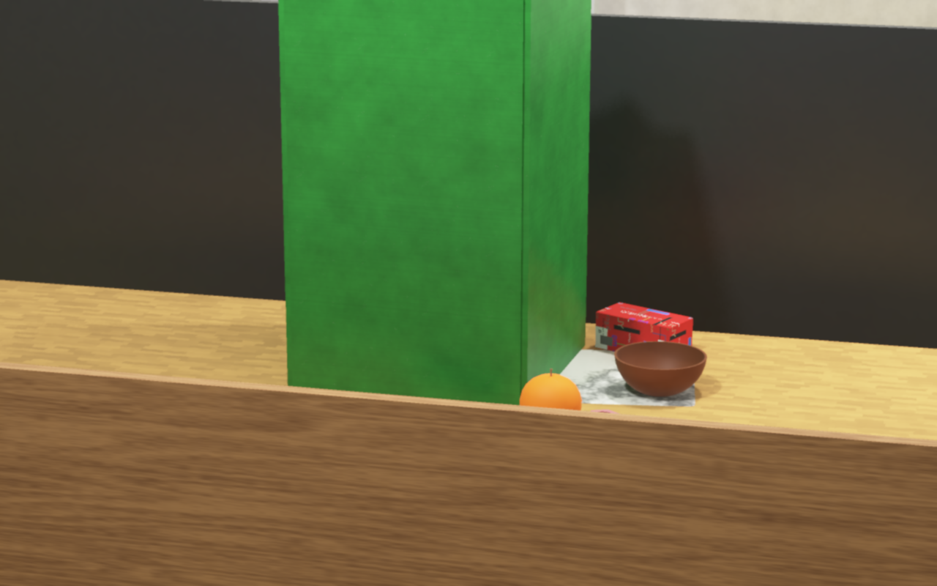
Prompt: From where this photo was taken, how far away is the surface at x=676, y=384?
Response: The depth is 2.84 metres.

Prompt: how far away is the box at x=639, y=327 from the camera in this shot
Response: The depth is 3.03 metres.

Prompt: What's the front-to-back distance from the surface at x=561, y=225 to the surface at x=275, y=138, relative to the camera?
Response: The gap is 0.61 metres.

Prompt: How far back from the lens is the surface at x=379, y=338?
Response: 2.84 metres, roughly.

Prompt: Let me know the depth of the bowl at x=660, y=366.
Response: Estimated at 2.94 metres.

Prompt: Range to the surface at x=486, y=308?
Response: Approximately 2.79 metres.

Prompt: For the log: distance between the bowl at x=660, y=366 and the box at x=639, y=327?
Response: approx 0.10 metres

Prompt: Which of the surface at x=277, y=293 or the surface at x=371, y=144 is the shorter distance from the camera?
Response: The surface at x=371, y=144 is closer to the camera.

